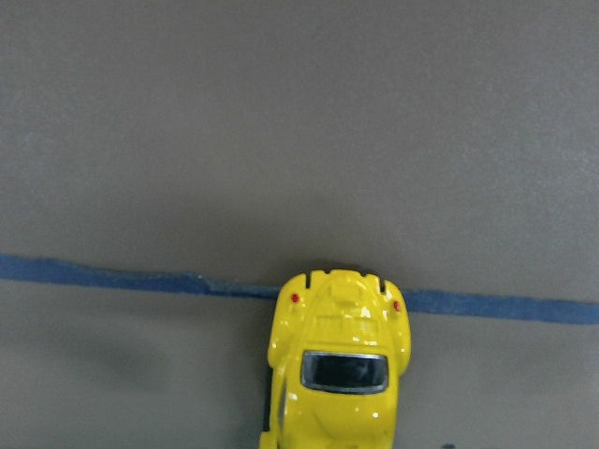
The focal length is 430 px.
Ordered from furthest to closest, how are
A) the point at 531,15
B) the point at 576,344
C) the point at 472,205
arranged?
the point at 576,344, the point at 472,205, the point at 531,15

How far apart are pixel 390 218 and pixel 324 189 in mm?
25

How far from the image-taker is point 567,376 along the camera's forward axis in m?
0.172

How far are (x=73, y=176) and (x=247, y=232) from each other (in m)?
0.058

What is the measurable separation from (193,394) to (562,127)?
0.163 meters

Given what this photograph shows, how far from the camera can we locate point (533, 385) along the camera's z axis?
0.173 m

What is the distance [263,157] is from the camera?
136mm

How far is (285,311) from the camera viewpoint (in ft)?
0.457

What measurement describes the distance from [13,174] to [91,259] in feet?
0.118

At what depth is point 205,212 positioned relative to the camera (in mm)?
143

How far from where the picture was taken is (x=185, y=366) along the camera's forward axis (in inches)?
6.57

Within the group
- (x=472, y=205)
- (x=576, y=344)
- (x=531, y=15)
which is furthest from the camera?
(x=576, y=344)

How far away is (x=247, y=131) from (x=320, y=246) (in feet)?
0.149

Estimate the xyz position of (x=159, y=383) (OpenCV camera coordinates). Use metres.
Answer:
(-0.055, 0.063, 0.170)

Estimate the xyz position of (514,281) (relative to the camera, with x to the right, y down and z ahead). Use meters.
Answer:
(0.076, 0.021, 0.154)

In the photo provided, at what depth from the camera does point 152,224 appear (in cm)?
14.4

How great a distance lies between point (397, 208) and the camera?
14.3 cm

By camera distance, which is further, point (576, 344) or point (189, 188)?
point (576, 344)

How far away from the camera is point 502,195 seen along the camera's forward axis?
0.142 meters

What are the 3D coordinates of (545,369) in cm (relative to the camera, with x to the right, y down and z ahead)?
(9.6, 5.8, 17.0)

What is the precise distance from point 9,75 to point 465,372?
0.186 metres

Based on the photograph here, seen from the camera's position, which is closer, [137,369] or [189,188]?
[189,188]
